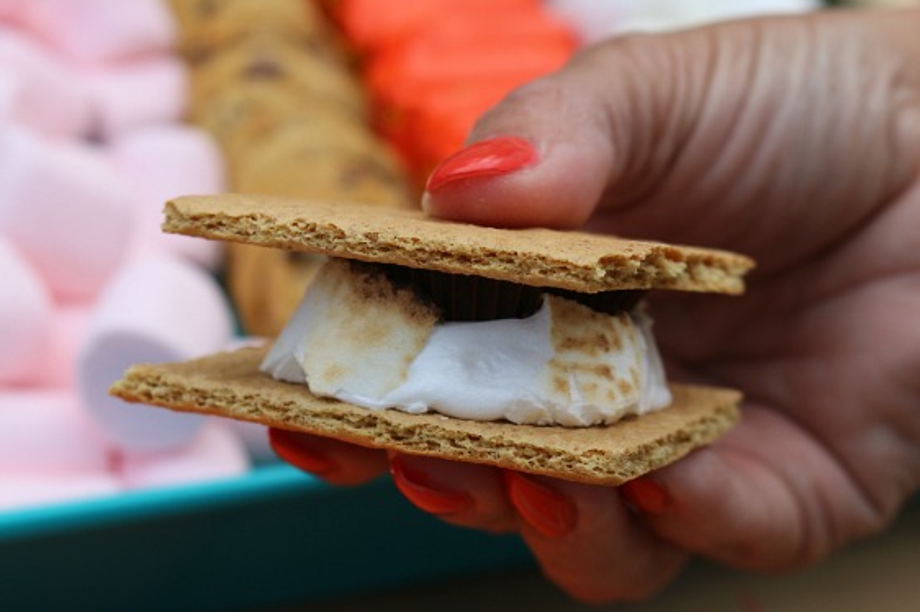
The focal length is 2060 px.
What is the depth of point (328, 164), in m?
0.41
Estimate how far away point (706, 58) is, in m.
0.30
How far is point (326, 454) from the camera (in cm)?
26.8
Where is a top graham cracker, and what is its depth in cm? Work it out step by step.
Pixel: (457, 243)
Edges: (167, 213), (742, 277)
Size in the image = sqrt((742 - 167)^2 + (277 - 213)^2) = 579 px
True size: about 6.4 cm
Depth = focal length * true size / size in the image = 2060 * 6.4 / 579 = 22.8 cm
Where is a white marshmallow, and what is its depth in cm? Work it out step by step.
Pixel: (465, 357)
Edges: (282, 334), (665, 383)
Size in the image = sqrt((665 - 282)^2 + (383 - 334)^2) = 386 px
True size: about 4.6 cm
Depth = focal length * true size / size in the image = 2060 * 4.6 / 386 = 24.5 cm
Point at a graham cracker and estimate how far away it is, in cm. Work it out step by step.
Pixel: (436, 431)
Edges: (112, 387), (726, 431)
Size in the image = sqrt((726 - 112)^2 + (431 - 387)^2) = 616 px
True size: about 7.1 cm
Depth = focal length * true size / size in the image = 2060 * 7.1 / 616 = 23.7 cm
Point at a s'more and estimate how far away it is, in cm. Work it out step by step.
Pixel: (460, 342)
Edges: (131, 367), (740, 396)
Size in the image = sqrt((740 - 131)^2 + (396 - 367)^2) = 610 px
True size: about 7.2 cm
Depth = focal length * true size / size in the image = 2060 * 7.2 / 610 = 24.3 cm
